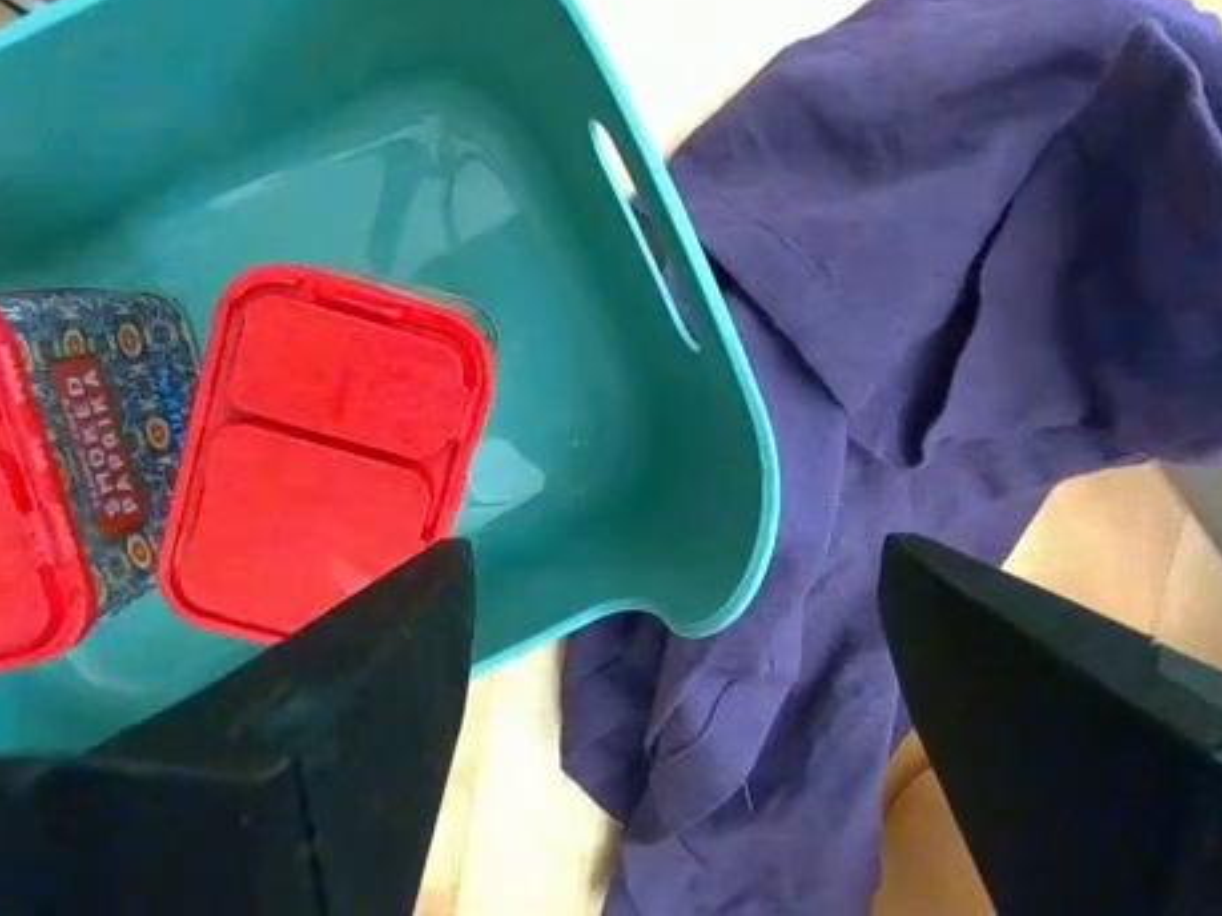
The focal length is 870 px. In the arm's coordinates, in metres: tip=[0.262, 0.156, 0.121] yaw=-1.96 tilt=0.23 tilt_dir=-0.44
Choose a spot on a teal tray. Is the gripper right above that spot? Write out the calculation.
Teal tray: at (336, 113)
Spot straight below the gripper: (620, 448)
Error right in the picture ~ -0.069 m
Error up in the picture ~ 0.083 m
Picture right, in the arm's axes = (cos(yaw), sin(yaw)) = (cos(-1.96), sin(-1.96)) = (-0.379, -0.925)
Picture up, in the arm's axes = (-sin(yaw), cos(yaw)) = (0.925, -0.379)
Move = error right * picture right + error up * picture up = -0.069 * (-0.379, -0.925) + 0.083 * (0.925, -0.379) = (0.103, 0.032) m
New position = tip + move = (0.262, 0.156) + (0.103, 0.032) = (0.365, 0.188) m
Length of the move = sqrt(0.103**2 + 0.032**2) = 0.108 m
Lined up (within 0.02 m)? 0.108 >= 0.02, so no
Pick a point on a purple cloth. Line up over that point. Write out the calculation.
Purple cloth: at (1042, 232)
Spot straight below the gripper: (620, 448)
Error right in the picture ~ 0.083 m
Error up in the picture ~ 0.051 m
Picture right, in the arm's axes = (cos(yaw), sin(yaw)) = (cos(-1.96), sin(-1.96)) = (-0.379, -0.925)
Picture up, in the arm's axes = (-sin(yaw), cos(yaw)) = (0.925, -0.379)
Move = error right * picture right + error up * picture up = 0.083 * (-0.379, -0.925) + 0.051 * (0.925, -0.379) = (0.016, -0.096) m
New position = tip + move = (0.262, 0.156) + (0.016, -0.096) = (0.278, 0.060) m
Length of the move = sqrt(0.016**2 + (-0.096)**2) = 0.097 m
Lined up before moving (within 0.02 m)? 0.097 >= 0.02, so no
